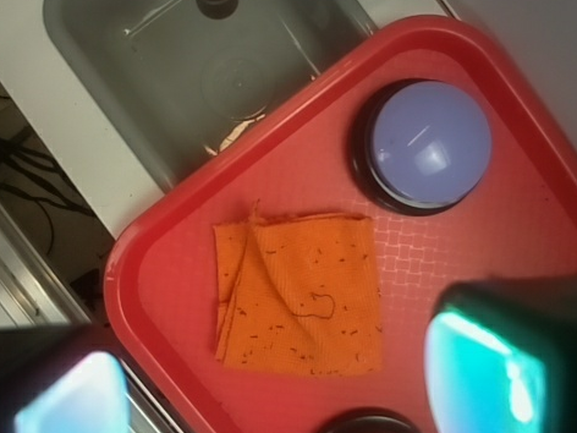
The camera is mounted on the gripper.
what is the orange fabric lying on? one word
Tray
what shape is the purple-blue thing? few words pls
Round and domed
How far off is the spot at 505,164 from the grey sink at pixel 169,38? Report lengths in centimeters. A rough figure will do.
approximately 24 centimeters
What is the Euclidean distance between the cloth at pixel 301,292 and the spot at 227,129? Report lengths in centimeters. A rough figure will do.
approximately 12 centimeters
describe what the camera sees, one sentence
A red tray holding a folded orange cloth with dark specks and a purple-blue domed object on a black base, with a grey sink behind it and blurry gripper fingers at the bottom corners.
